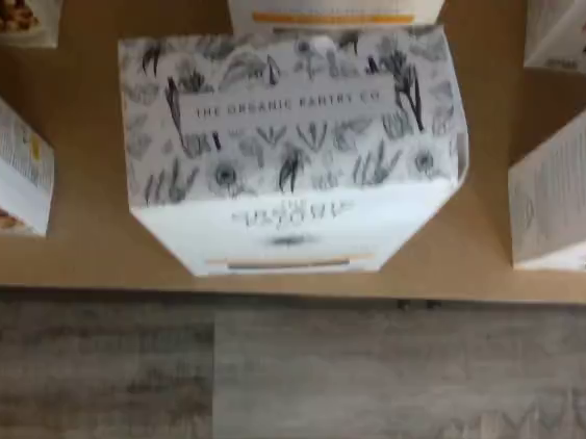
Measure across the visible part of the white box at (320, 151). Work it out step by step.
Actual size ≈ 12.2 cm
Endpoints: (127, 159), (468, 146)
Size in the image = √((468 - 127)² + (159 - 146)²) = 341 px
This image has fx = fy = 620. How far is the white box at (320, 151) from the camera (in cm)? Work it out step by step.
Distance = focal length × actual size / size in the image = 620 × 12.2 / 341 = 22.2 cm
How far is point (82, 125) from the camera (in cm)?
41.7
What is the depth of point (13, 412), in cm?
45.9
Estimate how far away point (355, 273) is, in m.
0.40
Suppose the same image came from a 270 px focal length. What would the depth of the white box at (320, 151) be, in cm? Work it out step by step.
Distance = focal length × actual size / size in the image = 270 × 12.2 / 341 = 9.7 cm
